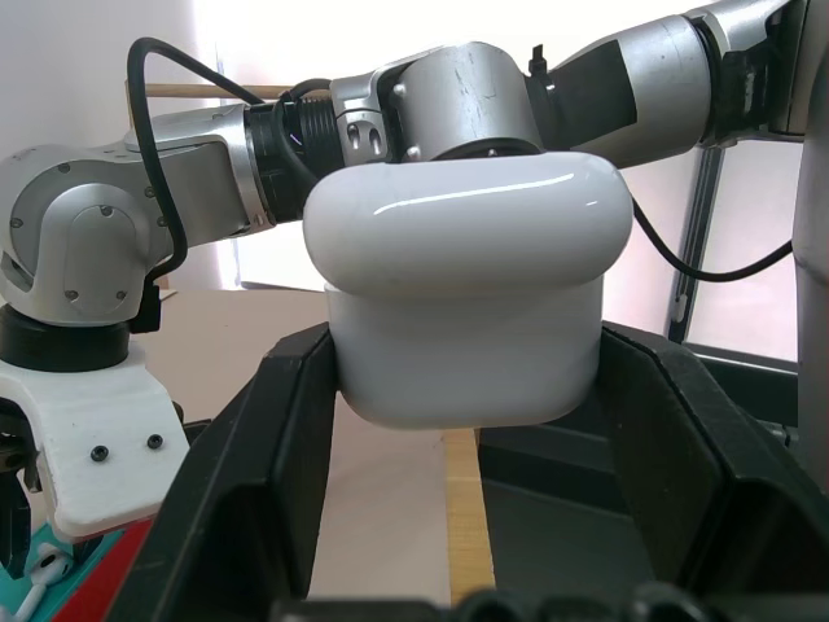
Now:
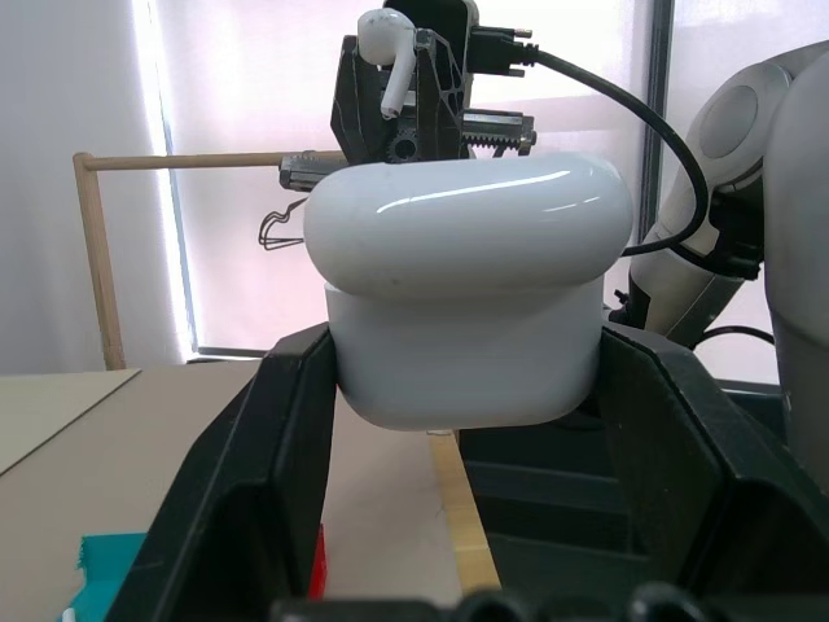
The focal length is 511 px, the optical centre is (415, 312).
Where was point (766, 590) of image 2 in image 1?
on the gripper
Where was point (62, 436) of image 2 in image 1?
hidden
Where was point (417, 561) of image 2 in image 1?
[448, 486]
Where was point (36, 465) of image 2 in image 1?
hidden
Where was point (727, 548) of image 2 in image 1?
on the gripper
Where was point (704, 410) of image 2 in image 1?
on the gripper
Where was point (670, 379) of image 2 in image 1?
on the gripper
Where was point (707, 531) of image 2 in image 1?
on the gripper
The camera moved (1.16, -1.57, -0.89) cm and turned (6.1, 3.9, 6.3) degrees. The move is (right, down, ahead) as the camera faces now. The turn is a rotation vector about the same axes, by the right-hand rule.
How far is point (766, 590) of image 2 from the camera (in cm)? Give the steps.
In image 1: it moves with the camera, so can't triangulate
Depth ≈ 6.0 cm
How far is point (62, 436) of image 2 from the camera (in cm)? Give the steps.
In image 1: hidden, so can't triangulate
Depth ≈ 55.1 cm
